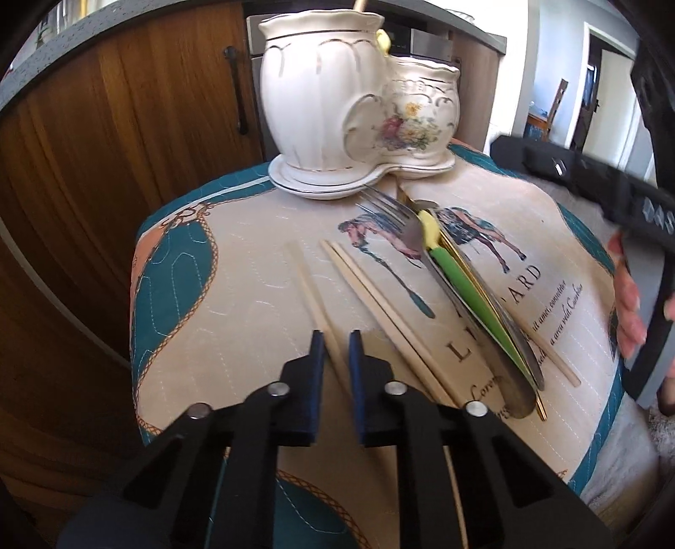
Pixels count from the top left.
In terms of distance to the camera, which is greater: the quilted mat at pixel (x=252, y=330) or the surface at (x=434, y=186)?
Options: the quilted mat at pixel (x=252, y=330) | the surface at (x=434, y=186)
the surface at (x=434, y=186)
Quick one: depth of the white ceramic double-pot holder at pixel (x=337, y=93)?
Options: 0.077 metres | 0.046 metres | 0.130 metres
0.130 metres
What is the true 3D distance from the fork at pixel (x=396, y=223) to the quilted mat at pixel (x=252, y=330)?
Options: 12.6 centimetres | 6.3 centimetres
12.6 centimetres
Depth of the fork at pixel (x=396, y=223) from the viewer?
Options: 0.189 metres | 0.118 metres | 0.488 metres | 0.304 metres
0.189 metres
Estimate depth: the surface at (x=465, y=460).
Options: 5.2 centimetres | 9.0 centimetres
5.2 centimetres
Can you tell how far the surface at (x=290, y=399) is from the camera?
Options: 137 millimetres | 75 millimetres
75 millimetres
